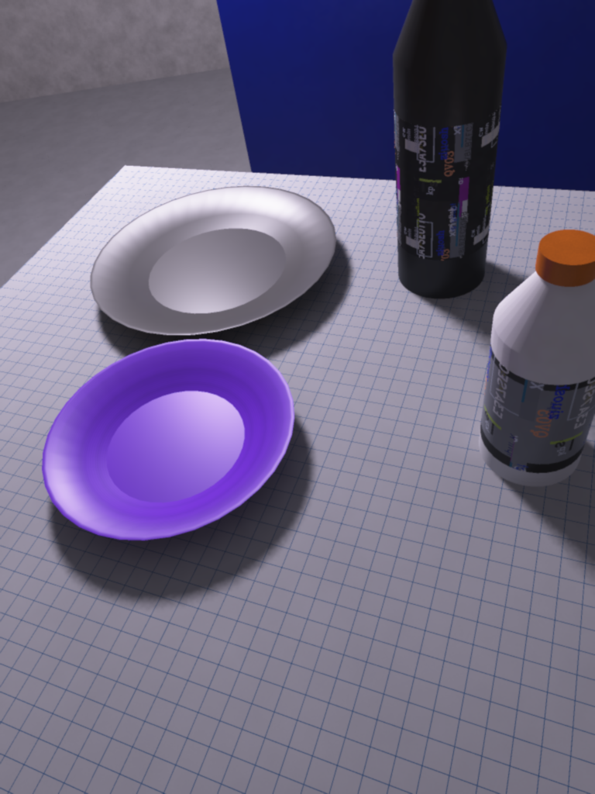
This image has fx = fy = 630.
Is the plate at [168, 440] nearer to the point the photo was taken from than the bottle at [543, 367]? No.
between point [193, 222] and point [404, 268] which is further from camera Point [193, 222].
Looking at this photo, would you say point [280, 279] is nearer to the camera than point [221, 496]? No.
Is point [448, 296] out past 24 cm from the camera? Yes.
